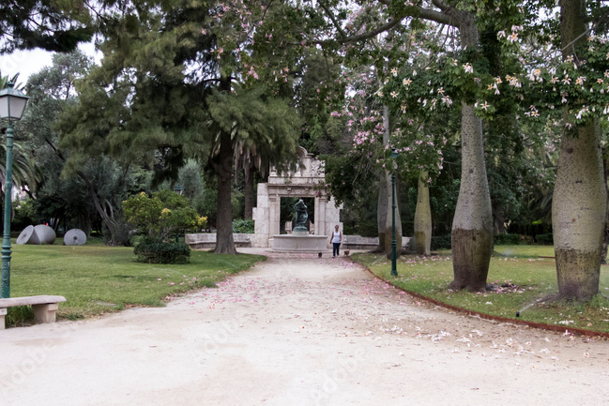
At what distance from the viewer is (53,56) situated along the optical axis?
3676cm

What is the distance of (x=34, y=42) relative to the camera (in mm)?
13519

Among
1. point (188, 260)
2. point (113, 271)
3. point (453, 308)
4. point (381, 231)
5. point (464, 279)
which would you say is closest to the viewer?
point (453, 308)

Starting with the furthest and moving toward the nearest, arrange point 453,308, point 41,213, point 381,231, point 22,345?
point 41,213, point 381,231, point 453,308, point 22,345

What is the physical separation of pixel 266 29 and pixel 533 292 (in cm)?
758

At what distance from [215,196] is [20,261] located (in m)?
24.4

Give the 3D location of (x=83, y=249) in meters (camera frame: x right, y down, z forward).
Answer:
(-9.77, 2.07, 25.44)

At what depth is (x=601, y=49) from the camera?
7802 mm

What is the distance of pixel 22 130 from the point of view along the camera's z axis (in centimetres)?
3535

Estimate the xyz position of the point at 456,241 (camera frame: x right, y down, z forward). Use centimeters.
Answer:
(316, 80, 1221)

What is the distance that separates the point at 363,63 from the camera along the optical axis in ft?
37.2

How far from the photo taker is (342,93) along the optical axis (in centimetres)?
1176

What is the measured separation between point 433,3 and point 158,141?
36.4 ft

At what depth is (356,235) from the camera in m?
35.3

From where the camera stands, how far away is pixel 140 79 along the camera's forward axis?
68.1 ft

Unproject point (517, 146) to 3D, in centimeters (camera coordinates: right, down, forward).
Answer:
(718, -191, 1977)

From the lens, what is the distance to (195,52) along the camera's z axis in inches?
878

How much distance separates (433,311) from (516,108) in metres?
3.79

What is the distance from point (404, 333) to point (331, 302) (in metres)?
3.23

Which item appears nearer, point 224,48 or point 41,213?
point 224,48

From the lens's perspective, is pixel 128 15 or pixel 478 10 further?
pixel 128 15

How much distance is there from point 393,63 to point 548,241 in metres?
31.6

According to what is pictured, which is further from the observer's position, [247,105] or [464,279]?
[247,105]
